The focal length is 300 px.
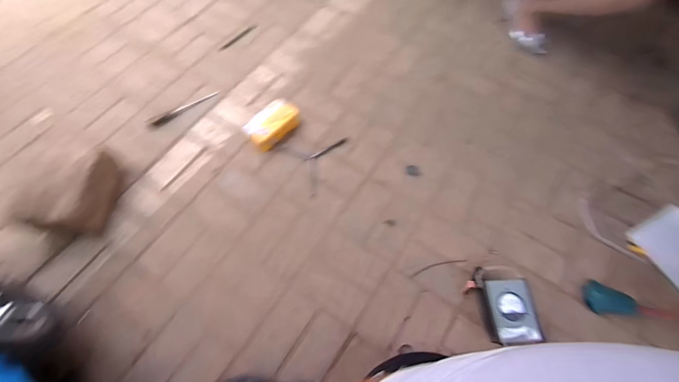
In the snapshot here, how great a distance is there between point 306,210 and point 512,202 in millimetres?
612

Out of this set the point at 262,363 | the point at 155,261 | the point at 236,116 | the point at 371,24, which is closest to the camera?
the point at 262,363

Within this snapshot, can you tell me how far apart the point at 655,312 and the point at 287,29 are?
4.746ft

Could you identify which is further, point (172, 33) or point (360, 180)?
point (172, 33)

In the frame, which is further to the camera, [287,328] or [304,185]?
[304,185]

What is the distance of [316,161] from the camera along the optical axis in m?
0.95

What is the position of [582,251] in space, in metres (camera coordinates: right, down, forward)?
(0.667, 0.165, 0.828)

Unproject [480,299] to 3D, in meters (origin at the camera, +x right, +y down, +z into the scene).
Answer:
(0.357, 0.274, 0.761)

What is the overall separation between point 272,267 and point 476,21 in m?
1.21

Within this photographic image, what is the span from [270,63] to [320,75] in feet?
0.66

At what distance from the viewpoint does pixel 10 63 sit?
113.4 centimetres

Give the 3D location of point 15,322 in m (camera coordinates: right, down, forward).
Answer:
(-0.642, 0.260, 0.597)

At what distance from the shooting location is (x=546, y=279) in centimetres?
81.5

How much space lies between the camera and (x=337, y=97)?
110.7cm

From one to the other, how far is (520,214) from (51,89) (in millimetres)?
1637

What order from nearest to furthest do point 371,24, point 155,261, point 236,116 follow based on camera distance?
point 155,261, point 236,116, point 371,24

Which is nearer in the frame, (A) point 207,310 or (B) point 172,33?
(A) point 207,310

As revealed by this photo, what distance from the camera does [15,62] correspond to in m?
1.14

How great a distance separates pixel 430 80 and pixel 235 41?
77.0 cm

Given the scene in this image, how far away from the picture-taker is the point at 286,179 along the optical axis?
2.961 feet

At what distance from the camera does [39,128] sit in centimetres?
100.6

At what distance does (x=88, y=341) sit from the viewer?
30.10 inches

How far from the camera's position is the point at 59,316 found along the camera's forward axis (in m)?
0.74
